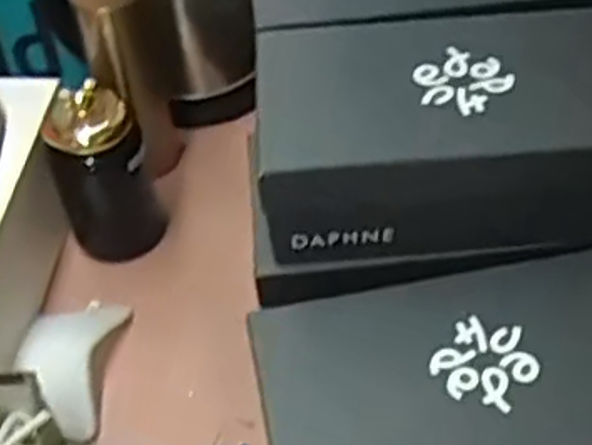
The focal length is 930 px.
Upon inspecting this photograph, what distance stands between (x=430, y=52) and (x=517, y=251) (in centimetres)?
15.9

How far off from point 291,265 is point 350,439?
15.1 centimetres

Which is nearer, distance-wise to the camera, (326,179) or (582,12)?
(326,179)

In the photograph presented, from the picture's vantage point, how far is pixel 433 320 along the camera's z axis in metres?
0.638

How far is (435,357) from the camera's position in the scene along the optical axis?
0.618 metres

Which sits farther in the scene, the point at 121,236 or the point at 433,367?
the point at 121,236

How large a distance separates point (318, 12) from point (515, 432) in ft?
1.132

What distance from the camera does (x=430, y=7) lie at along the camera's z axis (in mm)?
728

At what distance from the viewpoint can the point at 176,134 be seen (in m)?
0.905

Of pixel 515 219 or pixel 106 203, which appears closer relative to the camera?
pixel 515 219

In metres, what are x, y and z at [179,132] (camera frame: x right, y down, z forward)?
(-0.111, -0.085, 0.910)

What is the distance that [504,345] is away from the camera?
2.028 feet

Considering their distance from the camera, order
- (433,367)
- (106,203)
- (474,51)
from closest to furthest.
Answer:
1. (433,367)
2. (474,51)
3. (106,203)

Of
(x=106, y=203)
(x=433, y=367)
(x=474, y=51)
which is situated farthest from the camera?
(x=106, y=203)

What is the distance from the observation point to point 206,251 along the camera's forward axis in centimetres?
84.7

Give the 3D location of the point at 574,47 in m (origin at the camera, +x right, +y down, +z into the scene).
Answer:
(0.204, -0.128, 0.682)

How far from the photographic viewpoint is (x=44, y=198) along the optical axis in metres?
0.823

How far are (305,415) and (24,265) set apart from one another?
0.364 meters

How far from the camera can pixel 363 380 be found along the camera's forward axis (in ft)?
1.983

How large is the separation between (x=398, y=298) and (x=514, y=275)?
0.289ft

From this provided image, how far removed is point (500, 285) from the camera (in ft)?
2.158

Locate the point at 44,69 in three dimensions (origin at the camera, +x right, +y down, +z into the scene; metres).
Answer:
(-0.246, -0.149, 0.945)

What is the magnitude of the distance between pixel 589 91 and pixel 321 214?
0.205m
